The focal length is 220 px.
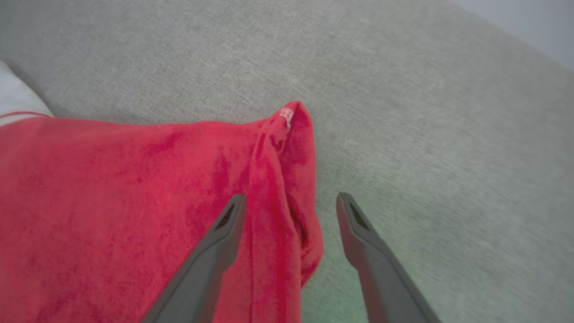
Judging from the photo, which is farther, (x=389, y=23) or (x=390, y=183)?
(x=389, y=23)

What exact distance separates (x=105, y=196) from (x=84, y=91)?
0.085m

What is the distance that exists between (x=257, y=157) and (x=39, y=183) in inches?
5.14

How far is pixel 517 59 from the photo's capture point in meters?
0.164

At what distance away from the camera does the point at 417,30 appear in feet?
0.538

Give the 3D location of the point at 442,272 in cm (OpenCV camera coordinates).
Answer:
(9.3, 5.6, 13.1)

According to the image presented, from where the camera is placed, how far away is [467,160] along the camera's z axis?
0.469 feet

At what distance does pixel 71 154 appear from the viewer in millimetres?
127

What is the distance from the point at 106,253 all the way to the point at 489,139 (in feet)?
0.819

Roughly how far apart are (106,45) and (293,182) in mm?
173

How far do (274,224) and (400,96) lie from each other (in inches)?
4.76

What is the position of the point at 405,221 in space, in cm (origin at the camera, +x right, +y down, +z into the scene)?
(7.2, 2.6, 13.5)

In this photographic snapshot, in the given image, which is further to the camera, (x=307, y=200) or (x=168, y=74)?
(x=168, y=74)

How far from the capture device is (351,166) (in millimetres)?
141

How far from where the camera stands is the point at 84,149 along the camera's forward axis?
0.421 feet

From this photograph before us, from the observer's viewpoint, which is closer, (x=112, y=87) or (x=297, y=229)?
(x=297, y=229)

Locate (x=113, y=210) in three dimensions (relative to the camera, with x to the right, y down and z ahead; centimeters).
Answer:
(-10.1, 1.8, 12.6)

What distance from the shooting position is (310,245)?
0.125m

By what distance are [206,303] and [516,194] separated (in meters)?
0.191

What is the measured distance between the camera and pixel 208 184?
0.128 meters

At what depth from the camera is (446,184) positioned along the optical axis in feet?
0.458
